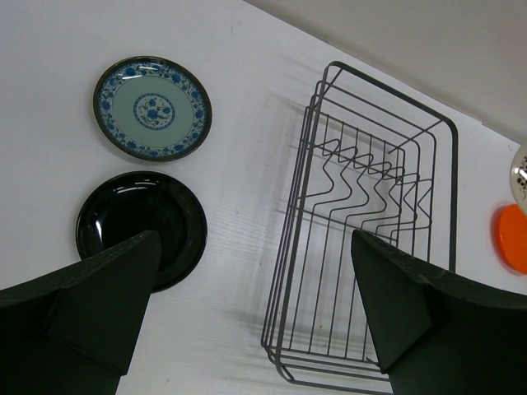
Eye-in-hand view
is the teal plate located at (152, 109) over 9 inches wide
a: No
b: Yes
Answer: a
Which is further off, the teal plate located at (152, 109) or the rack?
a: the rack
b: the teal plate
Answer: a
